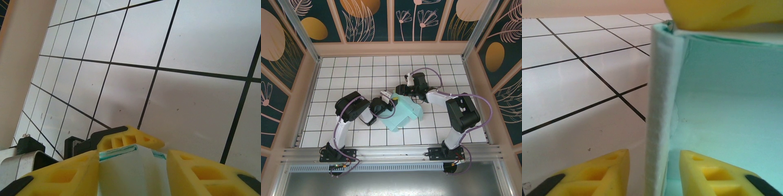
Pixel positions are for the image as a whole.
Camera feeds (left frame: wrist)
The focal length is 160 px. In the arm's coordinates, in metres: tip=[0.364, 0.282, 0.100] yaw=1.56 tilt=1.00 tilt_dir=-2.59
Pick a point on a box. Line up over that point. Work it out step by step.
Box: at (130, 172)
Where the gripper would land: (134, 159)
Gap right in the picture ≈ 0.006 m, after correcting for the viewing angle (in raw pixels, the point is left of the landing spot)
Gap up in the picture ≈ -0.005 m
Picture right, in the arm's axes = (cos(yaw), sin(yaw)) = (cos(1.56), sin(1.56)) = (0.011, 1.000)
Picture up, in the arm's axes = (-sin(yaw), cos(yaw)) = (-1.000, 0.011)
Move = gap right · picture right + gap up · picture up = 0.006 · (0.011, 1.000) + (-0.005) · (-1.000, 0.011) = (0.005, 0.006) m
Goal = tip + move = (0.364, 0.282) + (0.005, 0.006) = (0.369, 0.288) m
Distance to move = √(0.005² + 0.006²) = 0.008 m
Already lined up (within 0.02 m)? 0.008 < 0.02, so yes
